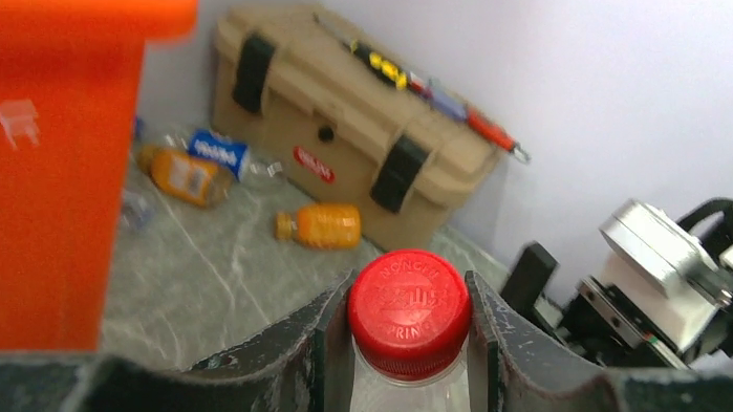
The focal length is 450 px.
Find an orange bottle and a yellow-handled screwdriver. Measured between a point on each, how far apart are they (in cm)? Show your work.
Orange bottle: at (322, 228), depth: about 64.1 cm
Yellow-handled screwdriver: at (384, 68), depth: about 65.0 cm
Gap in the image plane: about 24.5 cm
Depth gap = 65.0 - 64.1 = 0.9 cm
Distance = sqrt(gap in the image plane^2 + depth gap^2) = sqrt(24.5^2 + 0.9^2) = 24.5 cm
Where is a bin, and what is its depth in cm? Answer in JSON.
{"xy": [74, 19], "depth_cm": 17.9}
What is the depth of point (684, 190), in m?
0.721
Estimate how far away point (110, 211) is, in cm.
28.3
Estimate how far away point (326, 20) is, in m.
0.734
